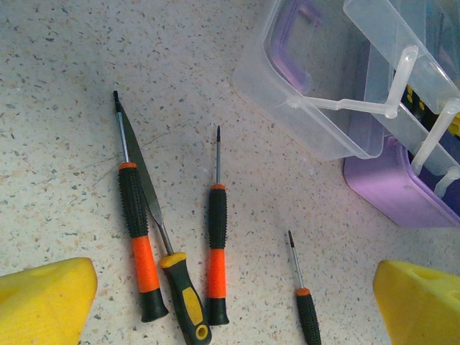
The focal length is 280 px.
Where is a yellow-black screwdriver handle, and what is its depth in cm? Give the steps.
Pixel: (194, 323)
Edges: (174, 304), (198, 296)
Span in pixels = sqrt((198 - 174)**2 + (304 - 296)**2) = 25 px
True span ~ 1.5 cm
Depth = focal length * true span / span in pixels = 280 * 1.5 / 25 = 16.8 cm
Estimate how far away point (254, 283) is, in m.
0.217
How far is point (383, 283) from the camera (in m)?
0.088
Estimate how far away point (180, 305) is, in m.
0.171
